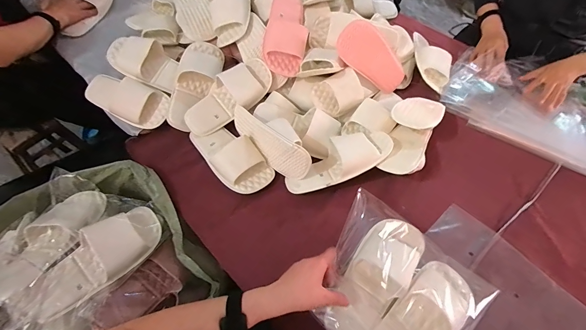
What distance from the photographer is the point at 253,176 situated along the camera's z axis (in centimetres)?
65.0

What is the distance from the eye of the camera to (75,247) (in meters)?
0.564

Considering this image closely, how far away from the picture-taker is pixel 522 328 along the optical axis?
505mm

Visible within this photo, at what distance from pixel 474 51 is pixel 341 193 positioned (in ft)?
2.374

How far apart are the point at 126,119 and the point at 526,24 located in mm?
1284

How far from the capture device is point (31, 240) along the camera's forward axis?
552 mm

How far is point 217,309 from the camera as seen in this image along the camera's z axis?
0.414 meters

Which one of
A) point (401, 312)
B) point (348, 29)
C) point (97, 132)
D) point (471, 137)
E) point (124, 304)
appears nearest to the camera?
point (401, 312)

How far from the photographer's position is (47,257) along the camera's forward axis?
540mm

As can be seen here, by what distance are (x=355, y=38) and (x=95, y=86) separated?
65.9 cm

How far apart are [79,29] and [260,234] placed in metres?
0.900

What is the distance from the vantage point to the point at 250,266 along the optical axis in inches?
22.78

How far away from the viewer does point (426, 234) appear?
60.6cm

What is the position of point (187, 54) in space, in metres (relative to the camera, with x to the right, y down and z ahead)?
(-0.270, -0.282, 0.772)

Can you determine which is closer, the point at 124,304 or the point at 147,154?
the point at 124,304

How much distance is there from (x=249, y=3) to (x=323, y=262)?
0.692 meters

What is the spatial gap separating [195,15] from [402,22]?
0.753m

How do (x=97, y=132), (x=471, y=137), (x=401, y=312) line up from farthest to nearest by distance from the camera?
1. (x=97, y=132)
2. (x=471, y=137)
3. (x=401, y=312)

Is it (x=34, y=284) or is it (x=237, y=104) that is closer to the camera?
(x=34, y=284)

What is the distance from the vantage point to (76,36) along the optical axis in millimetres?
940

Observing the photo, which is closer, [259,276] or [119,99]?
[259,276]

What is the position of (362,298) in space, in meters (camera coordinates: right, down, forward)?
(0.116, 0.223, 0.502)

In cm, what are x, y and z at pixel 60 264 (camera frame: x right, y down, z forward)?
(-41.3, 17.6, 53.5)
